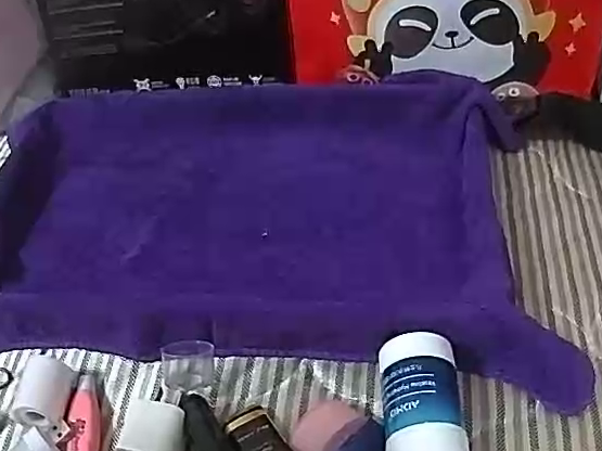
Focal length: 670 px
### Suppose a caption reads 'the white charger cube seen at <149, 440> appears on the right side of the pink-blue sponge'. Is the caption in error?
Yes.

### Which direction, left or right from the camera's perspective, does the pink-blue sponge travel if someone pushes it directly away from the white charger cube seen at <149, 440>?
Right.

